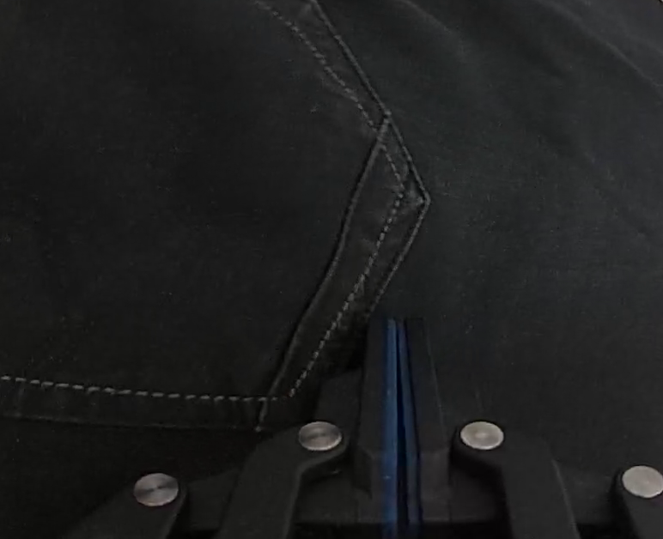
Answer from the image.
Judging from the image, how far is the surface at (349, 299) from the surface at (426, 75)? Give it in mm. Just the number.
68
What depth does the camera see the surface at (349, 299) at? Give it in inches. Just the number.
4.5
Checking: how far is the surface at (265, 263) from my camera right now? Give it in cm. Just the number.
10.8
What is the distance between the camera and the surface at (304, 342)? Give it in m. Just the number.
0.107
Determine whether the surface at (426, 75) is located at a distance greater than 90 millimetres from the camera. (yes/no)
yes
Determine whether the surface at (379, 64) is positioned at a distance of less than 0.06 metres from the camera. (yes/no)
no
